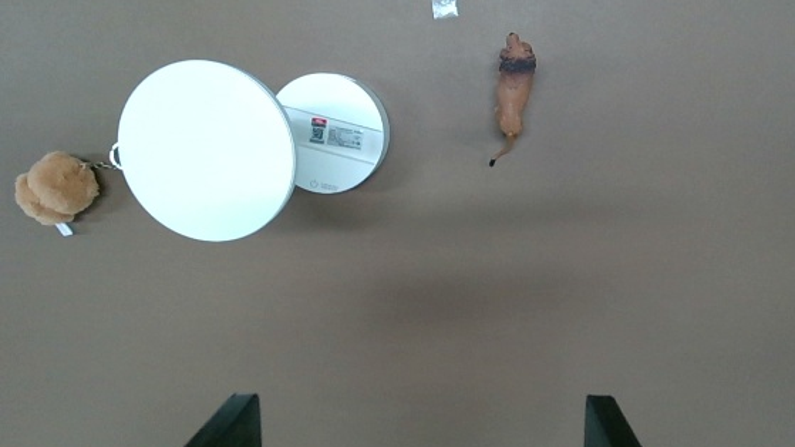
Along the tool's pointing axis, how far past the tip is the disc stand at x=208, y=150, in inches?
about 7.6 inches

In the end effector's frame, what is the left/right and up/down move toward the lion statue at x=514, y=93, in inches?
right by 2.3 inches; up by 5.1 inches

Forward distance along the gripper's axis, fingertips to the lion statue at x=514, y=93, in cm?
about 35.3 centimetres

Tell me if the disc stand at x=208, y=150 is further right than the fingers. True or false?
false

